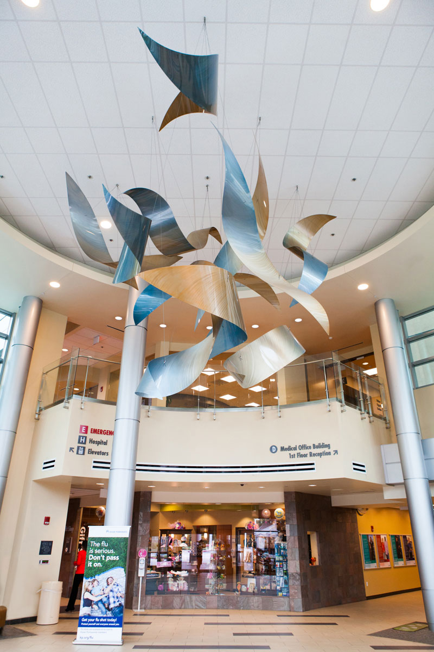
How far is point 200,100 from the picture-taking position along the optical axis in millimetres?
4711

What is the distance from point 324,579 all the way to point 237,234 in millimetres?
12688

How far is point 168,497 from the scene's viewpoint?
45.8ft

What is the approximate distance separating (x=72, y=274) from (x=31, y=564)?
24.5ft

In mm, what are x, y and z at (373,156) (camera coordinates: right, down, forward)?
(3063, -3318, 8773)

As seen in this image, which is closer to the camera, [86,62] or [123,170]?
[86,62]

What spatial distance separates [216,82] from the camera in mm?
4750

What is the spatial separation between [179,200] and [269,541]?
10.3 metres

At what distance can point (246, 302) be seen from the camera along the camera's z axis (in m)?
14.0

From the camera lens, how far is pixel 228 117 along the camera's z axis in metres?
7.91

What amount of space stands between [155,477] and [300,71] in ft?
31.8

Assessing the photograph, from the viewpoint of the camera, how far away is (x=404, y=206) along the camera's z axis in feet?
33.0

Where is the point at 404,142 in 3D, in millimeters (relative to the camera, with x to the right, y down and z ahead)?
(3518, -3446, 8414)

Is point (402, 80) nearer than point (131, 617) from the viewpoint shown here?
Yes

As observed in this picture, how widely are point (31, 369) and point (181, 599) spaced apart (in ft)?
26.0

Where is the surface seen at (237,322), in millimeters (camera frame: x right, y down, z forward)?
(239, -40, 5141)

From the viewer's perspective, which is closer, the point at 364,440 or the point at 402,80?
the point at 402,80

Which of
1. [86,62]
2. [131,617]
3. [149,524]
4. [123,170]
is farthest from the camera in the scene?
[149,524]

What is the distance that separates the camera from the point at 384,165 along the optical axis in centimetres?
898

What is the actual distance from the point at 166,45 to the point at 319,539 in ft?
45.3

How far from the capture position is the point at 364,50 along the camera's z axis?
6.84 m

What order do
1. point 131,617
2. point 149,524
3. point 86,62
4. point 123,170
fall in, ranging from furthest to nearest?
point 149,524
point 131,617
point 123,170
point 86,62

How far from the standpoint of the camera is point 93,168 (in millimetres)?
9148
